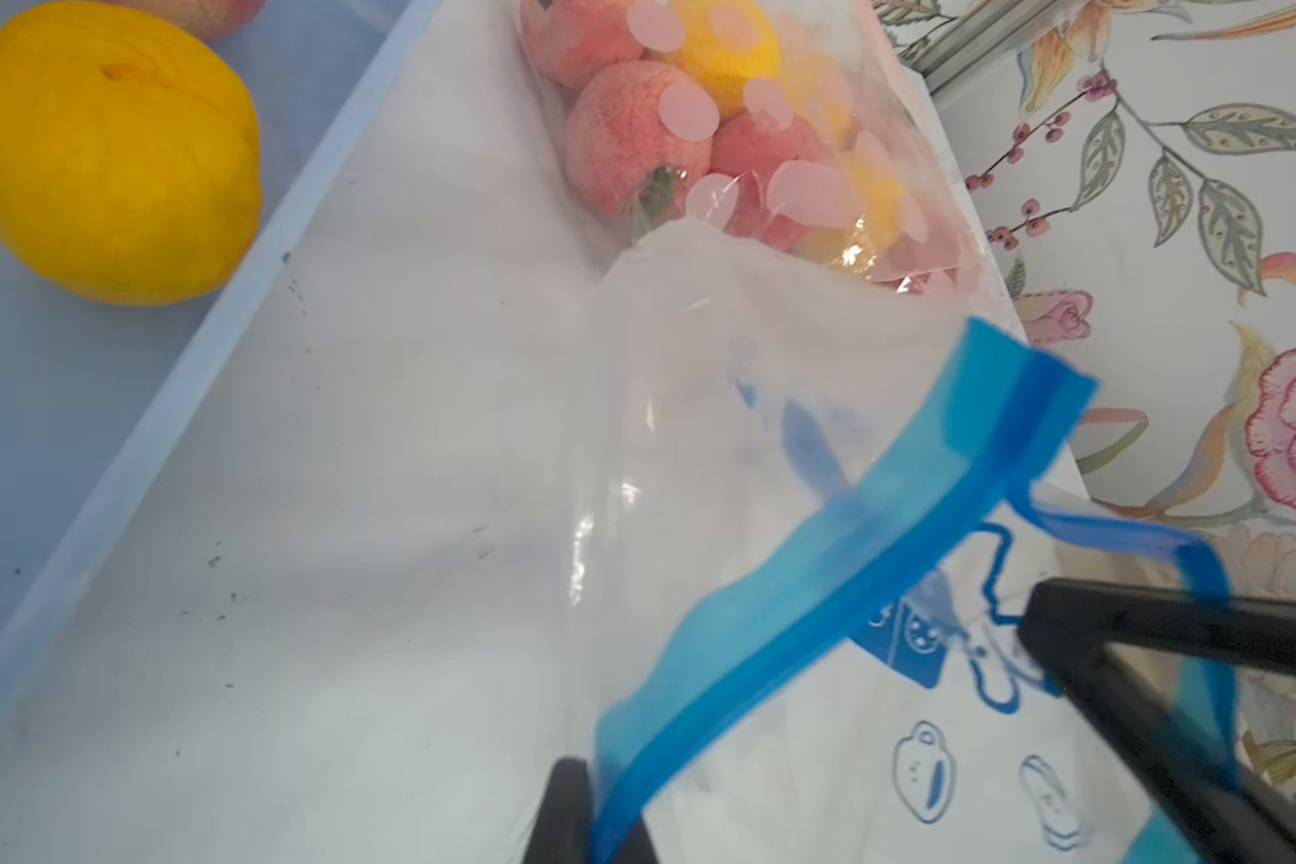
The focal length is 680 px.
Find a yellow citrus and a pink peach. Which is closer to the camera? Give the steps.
Yellow citrus: pixel (110, 134), depth ≈ 14.6 cm
Pink peach: pixel (620, 138), depth ≈ 26.6 cm
Depths: 14.6 < 26.6
Closer: yellow citrus
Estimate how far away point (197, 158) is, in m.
0.16
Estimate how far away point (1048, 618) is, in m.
0.14
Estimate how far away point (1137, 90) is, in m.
0.56
